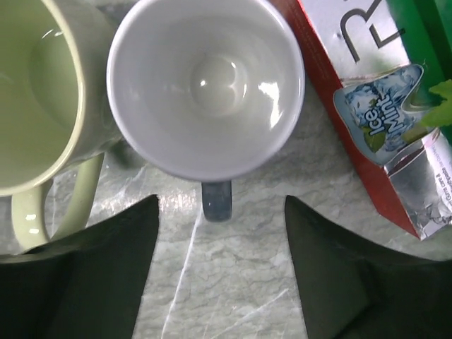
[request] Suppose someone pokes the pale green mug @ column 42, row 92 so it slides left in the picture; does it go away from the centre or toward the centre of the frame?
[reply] away from the centre
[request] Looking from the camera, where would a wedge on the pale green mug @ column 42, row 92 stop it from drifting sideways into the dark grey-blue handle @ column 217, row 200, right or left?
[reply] right
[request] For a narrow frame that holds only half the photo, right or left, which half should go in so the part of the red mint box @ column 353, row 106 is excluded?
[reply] left
